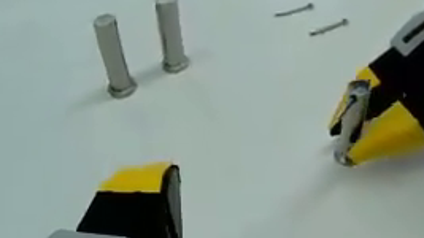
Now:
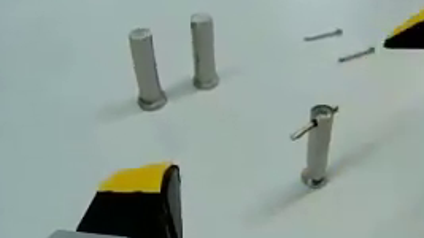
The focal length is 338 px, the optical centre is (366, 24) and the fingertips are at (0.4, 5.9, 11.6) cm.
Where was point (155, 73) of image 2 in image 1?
[122, 59]
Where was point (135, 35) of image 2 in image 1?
[100, 22]
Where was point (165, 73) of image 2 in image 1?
[133, 59]
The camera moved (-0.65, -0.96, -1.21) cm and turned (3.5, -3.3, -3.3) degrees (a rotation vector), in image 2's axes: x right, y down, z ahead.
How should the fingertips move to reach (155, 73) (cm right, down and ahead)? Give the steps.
Same point in image 1: (122, 59)
Lens distortion: too large to triangulate
Depth by eye ≈ 22.6 cm
Right of the camera ≈ -16.6 cm
Down from the camera ≈ 3.8 cm
Offset = (right, down, depth) - fingertips = (-16.6, 3.8, 22.6) - (0.4, 5.9, 11.6) = (-17.0, -2.1, 11.0) cm
If I closed now, would that point be between the fingertips? no
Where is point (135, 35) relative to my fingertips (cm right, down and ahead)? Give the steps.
Same point in image 1: (100, 22)
Lens distortion: too large to triangulate
Depth by eye ≈ 20.7 cm
Right of the camera ≈ -17.0 cm
Down from the camera ≈ 0.8 cm
Offset = (right, down, depth) - fingertips = (-17.0, 0.8, 20.7) - (0.4, 5.9, 11.6) = (-17.4, -5.1, 9.1) cm
If I closed now, would that point be between the fingertips? no
